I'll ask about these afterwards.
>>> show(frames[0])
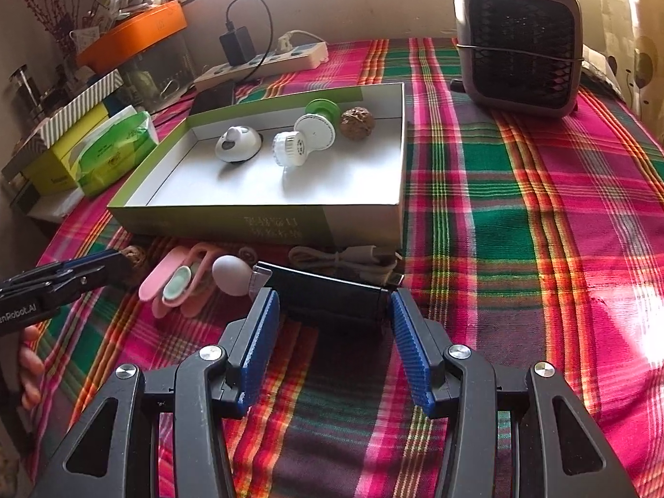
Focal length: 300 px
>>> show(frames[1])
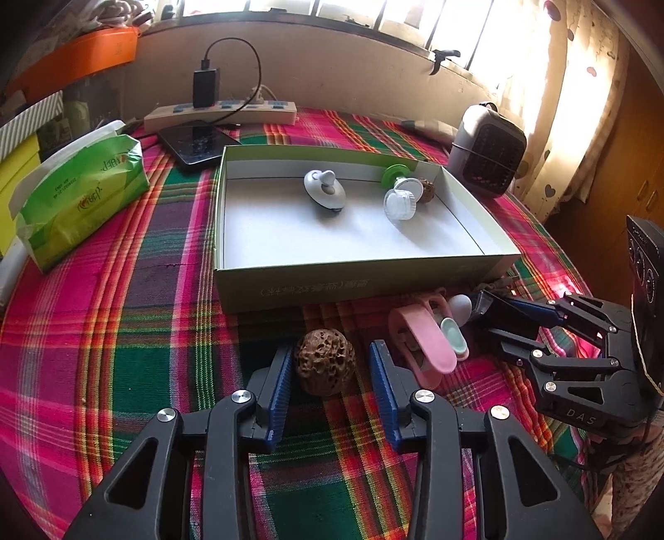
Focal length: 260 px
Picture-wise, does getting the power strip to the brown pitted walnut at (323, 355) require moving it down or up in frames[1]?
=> down
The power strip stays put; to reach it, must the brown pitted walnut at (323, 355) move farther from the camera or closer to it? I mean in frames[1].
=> farther
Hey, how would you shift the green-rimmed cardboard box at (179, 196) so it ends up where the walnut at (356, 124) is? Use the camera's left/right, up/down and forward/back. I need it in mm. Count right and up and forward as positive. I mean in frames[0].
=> +160, +53, -25
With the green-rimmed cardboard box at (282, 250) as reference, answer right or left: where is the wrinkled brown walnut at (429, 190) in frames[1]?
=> right
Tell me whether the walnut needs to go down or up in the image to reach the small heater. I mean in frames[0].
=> up
